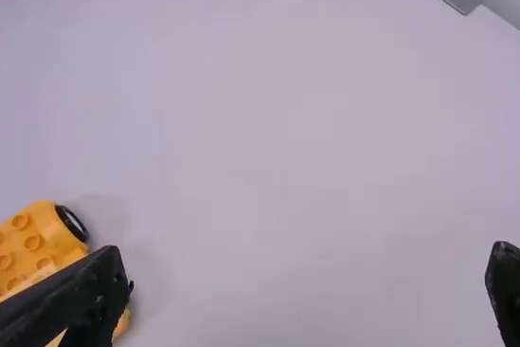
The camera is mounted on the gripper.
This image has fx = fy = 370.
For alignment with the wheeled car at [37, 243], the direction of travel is left.
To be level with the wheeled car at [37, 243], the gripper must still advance 83 millimetres.
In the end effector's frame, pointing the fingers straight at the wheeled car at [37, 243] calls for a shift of 147 millimetres to the left and 71 millimetres down.
